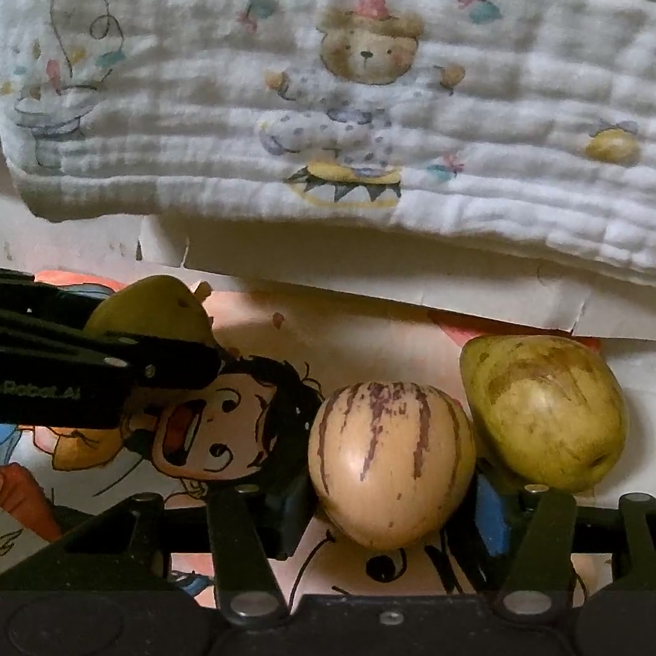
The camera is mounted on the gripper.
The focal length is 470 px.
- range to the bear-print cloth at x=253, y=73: 12 cm.
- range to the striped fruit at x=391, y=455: 11 cm.
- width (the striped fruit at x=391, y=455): 4 cm.
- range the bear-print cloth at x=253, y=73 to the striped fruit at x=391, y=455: 12 cm.
